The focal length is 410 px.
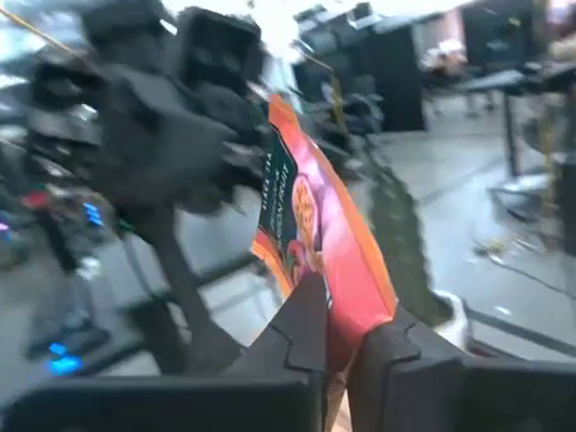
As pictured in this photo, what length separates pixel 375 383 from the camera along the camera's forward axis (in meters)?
0.07

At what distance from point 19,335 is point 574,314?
2.21 meters

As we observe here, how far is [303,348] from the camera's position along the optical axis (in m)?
0.07

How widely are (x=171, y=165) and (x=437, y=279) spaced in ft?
8.31

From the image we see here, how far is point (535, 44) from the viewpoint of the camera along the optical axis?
8.243 feet

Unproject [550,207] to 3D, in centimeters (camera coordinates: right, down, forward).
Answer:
(182.2, -5.6, 280.3)

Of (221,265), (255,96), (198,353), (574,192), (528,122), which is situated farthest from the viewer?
(528,122)

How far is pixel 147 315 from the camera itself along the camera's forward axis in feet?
2.99

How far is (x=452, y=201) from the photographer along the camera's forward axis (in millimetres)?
3616

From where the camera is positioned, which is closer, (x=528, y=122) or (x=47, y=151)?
(x=47, y=151)

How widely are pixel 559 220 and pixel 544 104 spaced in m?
0.95

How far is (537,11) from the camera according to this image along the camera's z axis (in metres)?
2.44

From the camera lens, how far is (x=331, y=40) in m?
4.96

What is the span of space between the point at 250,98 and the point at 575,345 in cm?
201.3

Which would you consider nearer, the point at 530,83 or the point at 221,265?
the point at 221,265

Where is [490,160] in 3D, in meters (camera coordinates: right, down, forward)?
(2.167, -0.598, 4.353)

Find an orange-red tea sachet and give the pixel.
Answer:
(311,209)

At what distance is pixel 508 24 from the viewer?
260.7 cm
